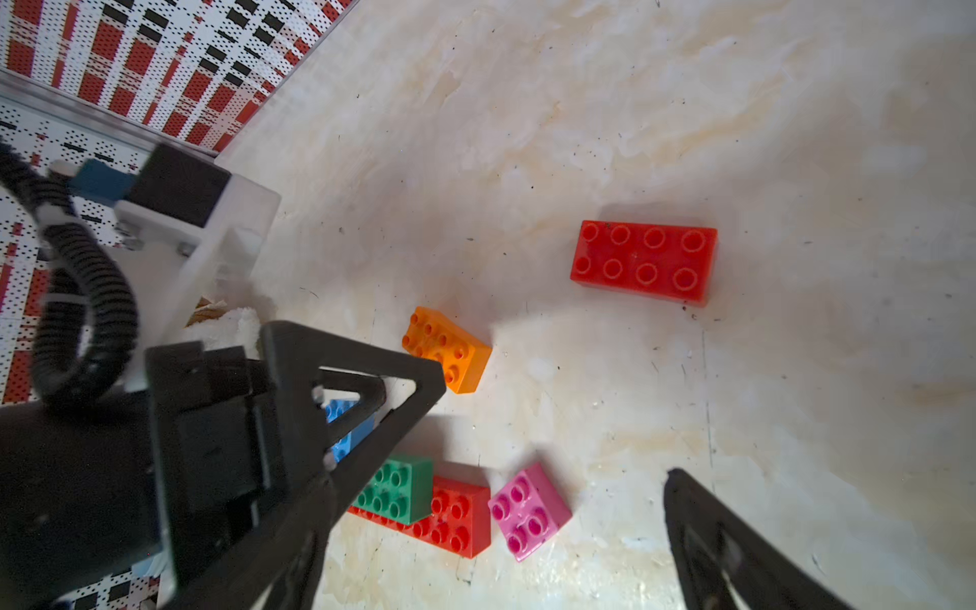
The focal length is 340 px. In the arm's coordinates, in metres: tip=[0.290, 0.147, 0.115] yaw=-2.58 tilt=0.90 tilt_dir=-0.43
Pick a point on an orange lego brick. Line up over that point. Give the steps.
Orange lego brick: at (435, 339)
Where the gripper would land: (610, 447)
Gap right in the picture ≈ -0.111 m
Gap up in the picture ≈ 0.060 m
Picture right, in the arm's axes = (cos(yaw), sin(yaw)) = (cos(-2.58), sin(-2.58)) = (-0.846, -0.533)
Picture up, in the arm's axes = (-sin(yaw), cos(yaw)) = (0.533, -0.846)
Move = gap right × picture right + gap up × picture up = -0.111 × (-0.846, -0.533) + 0.060 × (0.533, -0.846) = (0.126, 0.008) m
Goal = tip + move = (0.290, 0.147) + (0.126, 0.008) = (0.416, 0.155) m
Distance to move = √(0.126² + 0.008²) = 0.126 m
Lined up to begin with (within 0.02 m)? 0.126 ≥ 0.02, so no
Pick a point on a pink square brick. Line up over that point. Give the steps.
Pink square brick: at (530, 513)
Where the gripper would land: (610, 447)
Gap right in the picture ≈ -0.040 m
Gap up in the picture ≈ -0.033 m
Picture right, in the arm's axes = (cos(yaw), sin(yaw)) = (cos(-2.58), sin(-2.58)) = (-0.846, -0.533)
Picture up, in the arm's axes = (-sin(yaw), cos(yaw)) = (0.533, -0.846)
Move = gap right × picture right + gap up × picture up = -0.040 × (-0.846, -0.533) + (-0.033) × (0.533, -0.846) = (0.016, 0.049) m
Goal = tip + move = (0.290, 0.147) + (0.016, 0.049) = (0.306, 0.196) m
Distance to move = √(0.016² + 0.049²) = 0.052 m
Lined up to begin with (within 0.02 m)? 0.052 ≥ 0.02, so no
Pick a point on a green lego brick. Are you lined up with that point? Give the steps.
Green lego brick: at (394, 496)
Where the gripper would land: (610, 447)
Gap right in the picture ≈ -0.127 m
Gap up in the picture ≈ -0.033 m
Picture right, in the arm's axes = (cos(yaw), sin(yaw)) = (cos(-2.58), sin(-2.58)) = (-0.846, -0.533)
Picture up, in the arm's axes = (-sin(yaw), cos(yaw)) = (0.533, -0.846)
Move = gap right × picture right + gap up × picture up = -0.127 × (-0.846, -0.533) + (-0.033) × (0.533, -0.846) = (0.090, 0.096) m
Goal = tip + move = (0.290, 0.147) + (0.090, 0.096) = (0.380, 0.243) m
Distance to move = √(0.090² + 0.096²) = 0.132 m
Lined up (within 0.02 m)? 0.132 ≥ 0.02, so no
